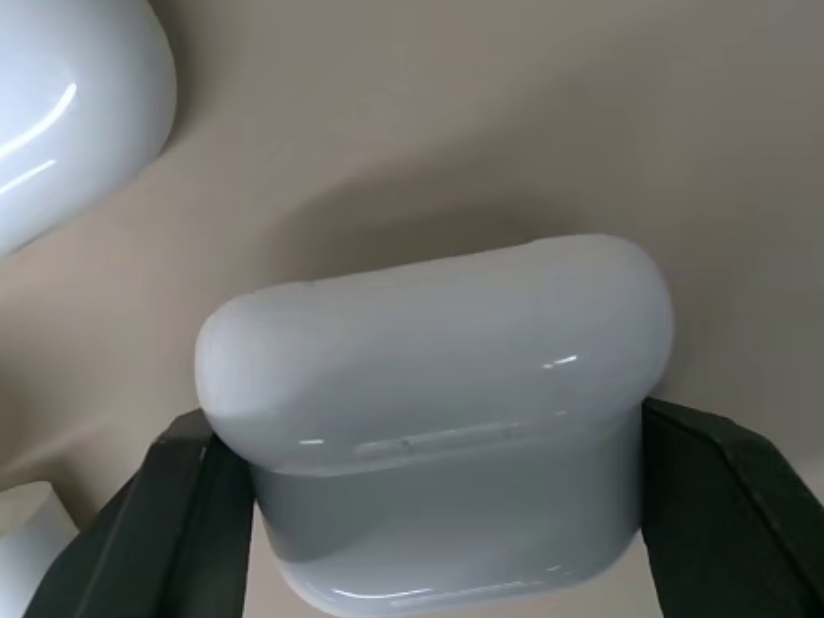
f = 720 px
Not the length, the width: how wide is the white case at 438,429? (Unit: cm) 4.7 cm
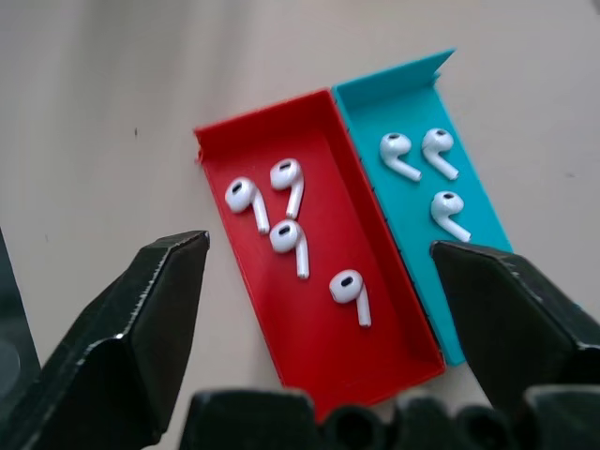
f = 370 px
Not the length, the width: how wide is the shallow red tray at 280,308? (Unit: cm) 7.8 cm
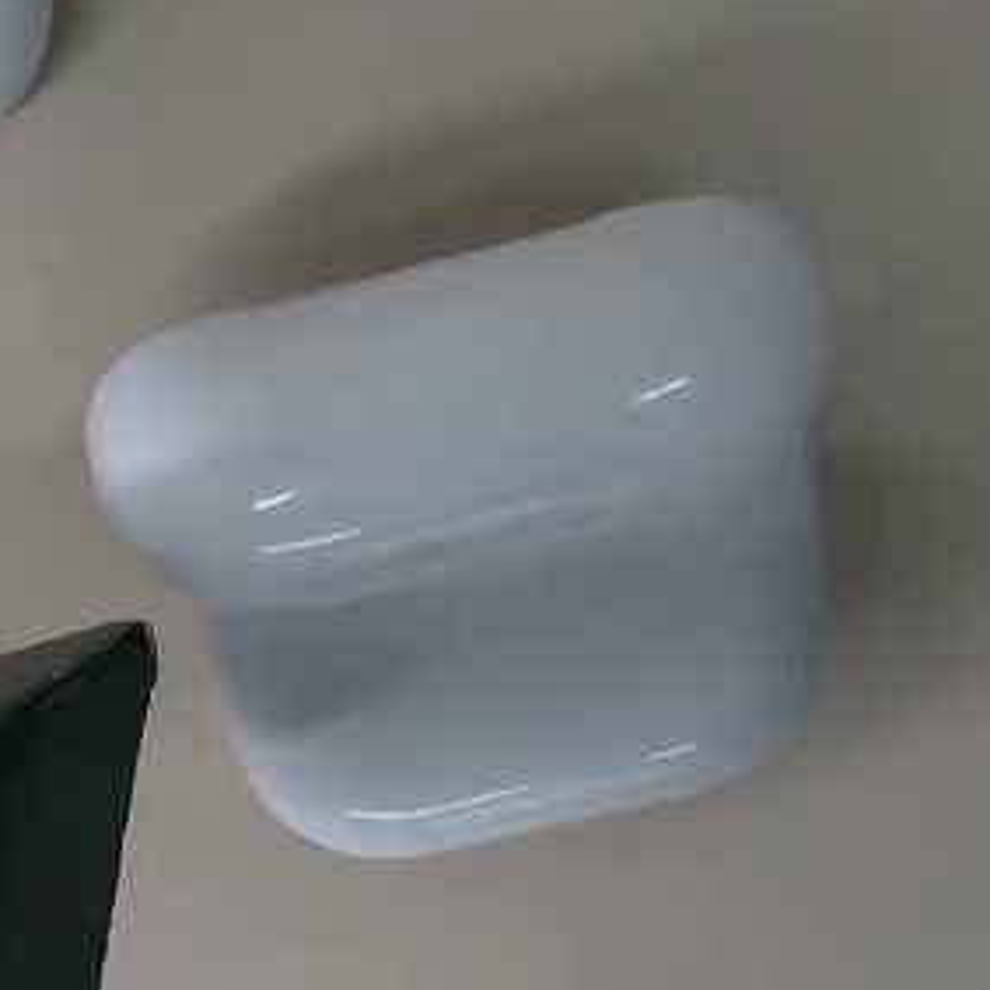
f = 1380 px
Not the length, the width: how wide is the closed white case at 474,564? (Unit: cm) 4.8 cm
